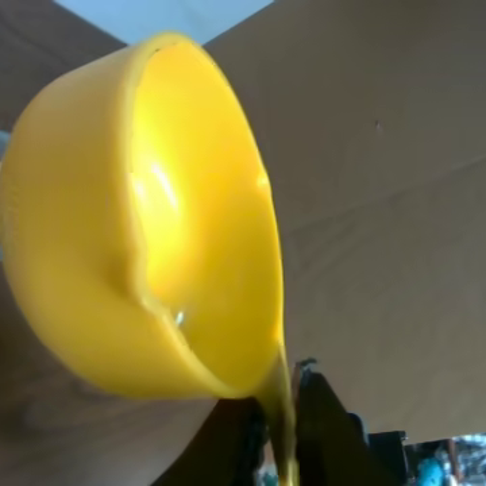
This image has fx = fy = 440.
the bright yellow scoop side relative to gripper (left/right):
Left
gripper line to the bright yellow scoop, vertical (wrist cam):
Up 3.4 centimetres
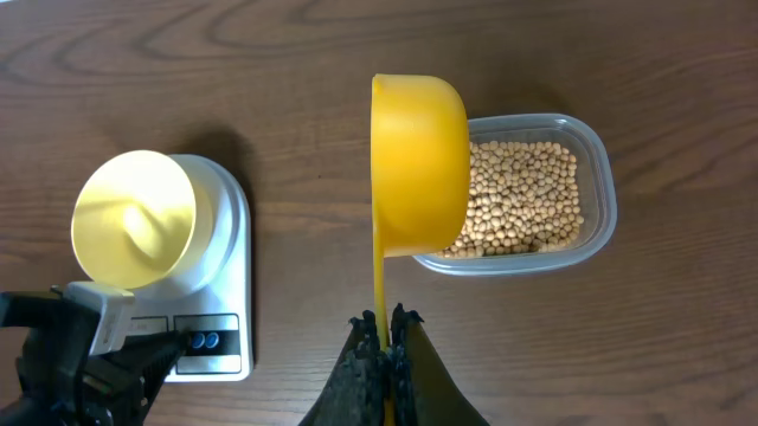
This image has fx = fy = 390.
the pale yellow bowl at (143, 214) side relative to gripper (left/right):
Left
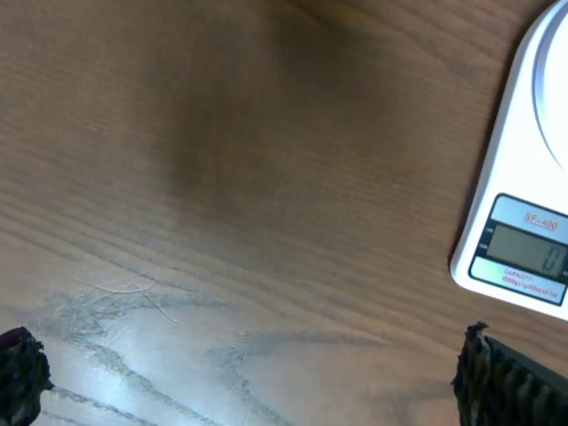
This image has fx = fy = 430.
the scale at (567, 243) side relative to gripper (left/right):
Right
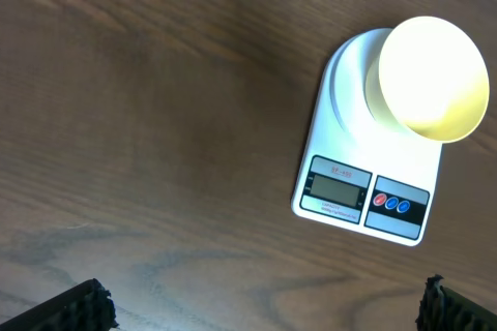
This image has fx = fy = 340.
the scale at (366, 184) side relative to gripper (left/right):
Right
